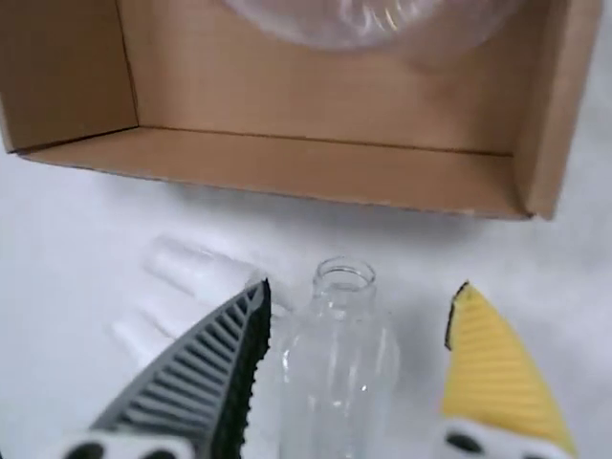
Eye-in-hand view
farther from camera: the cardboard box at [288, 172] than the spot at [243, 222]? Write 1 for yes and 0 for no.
0

